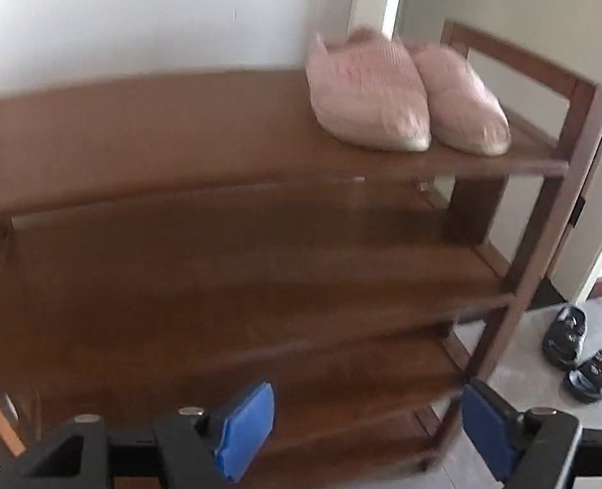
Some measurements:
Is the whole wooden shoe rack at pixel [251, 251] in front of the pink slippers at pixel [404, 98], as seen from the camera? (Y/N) N
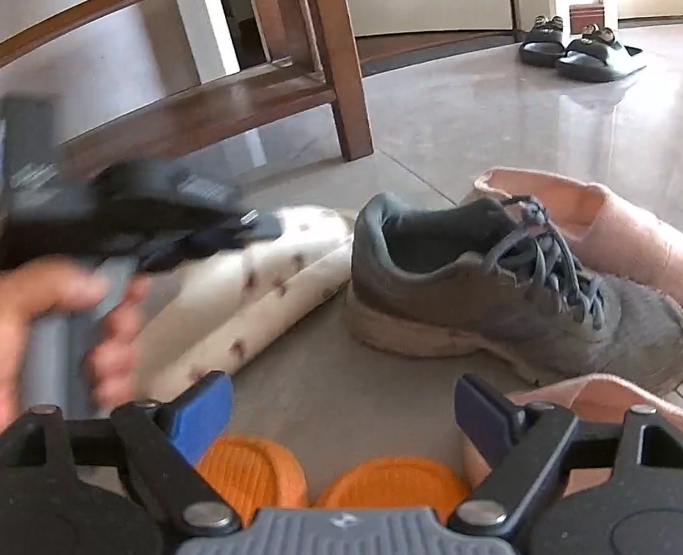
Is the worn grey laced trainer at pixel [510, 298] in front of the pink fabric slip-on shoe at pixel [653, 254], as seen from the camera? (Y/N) Y
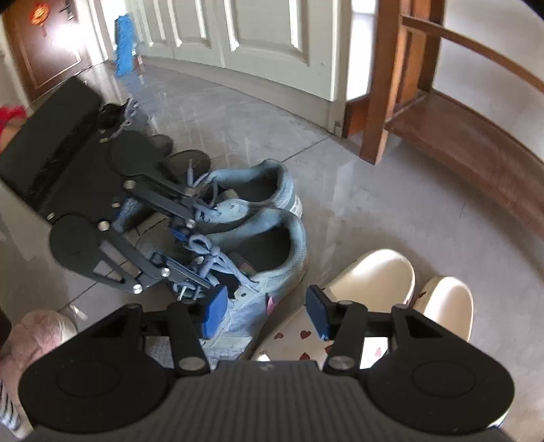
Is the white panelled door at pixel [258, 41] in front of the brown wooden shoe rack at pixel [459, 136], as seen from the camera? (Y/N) N
